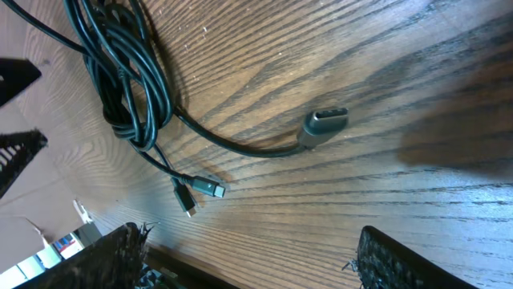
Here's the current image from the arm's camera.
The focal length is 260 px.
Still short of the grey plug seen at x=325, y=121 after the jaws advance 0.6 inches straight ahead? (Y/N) Y
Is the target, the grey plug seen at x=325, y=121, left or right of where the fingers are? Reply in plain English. From what I can see, right.
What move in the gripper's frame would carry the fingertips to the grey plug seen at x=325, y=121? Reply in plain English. Move the gripper 1.2 inches to the right, 1.3 inches up and 1.2 inches forward.
